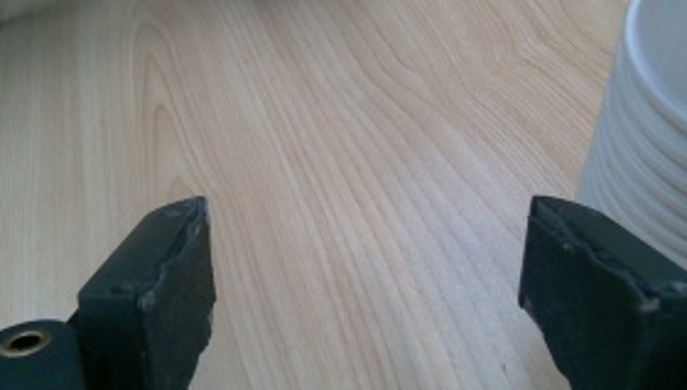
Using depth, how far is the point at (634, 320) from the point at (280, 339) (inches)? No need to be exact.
6
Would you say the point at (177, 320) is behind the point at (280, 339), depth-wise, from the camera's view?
No
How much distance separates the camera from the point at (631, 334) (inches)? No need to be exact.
3
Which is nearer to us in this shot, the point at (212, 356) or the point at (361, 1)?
point at (212, 356)
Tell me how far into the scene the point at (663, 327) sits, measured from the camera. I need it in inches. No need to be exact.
3
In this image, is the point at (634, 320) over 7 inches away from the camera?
No
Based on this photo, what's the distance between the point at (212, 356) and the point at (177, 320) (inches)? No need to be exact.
5
